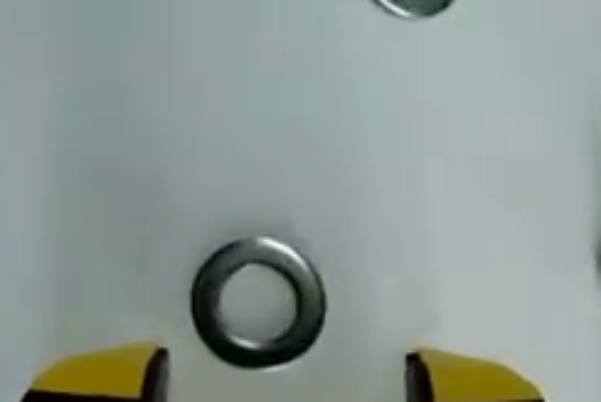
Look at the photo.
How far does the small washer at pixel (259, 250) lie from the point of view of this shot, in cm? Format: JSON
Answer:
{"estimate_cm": 13.9}
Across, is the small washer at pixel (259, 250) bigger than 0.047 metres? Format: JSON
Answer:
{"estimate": false}
